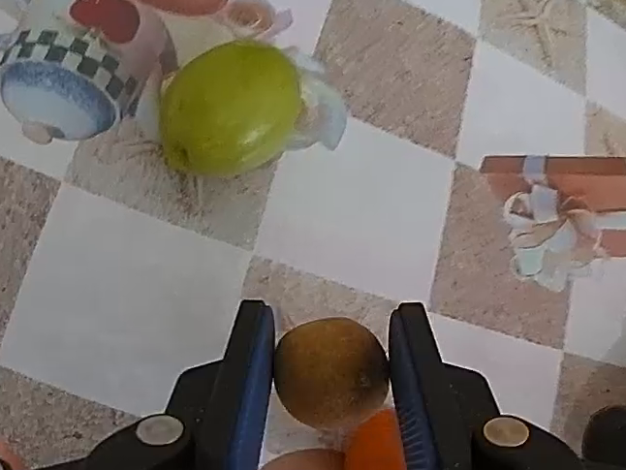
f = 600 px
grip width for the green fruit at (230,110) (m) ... 0.04
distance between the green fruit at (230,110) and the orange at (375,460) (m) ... 0.11
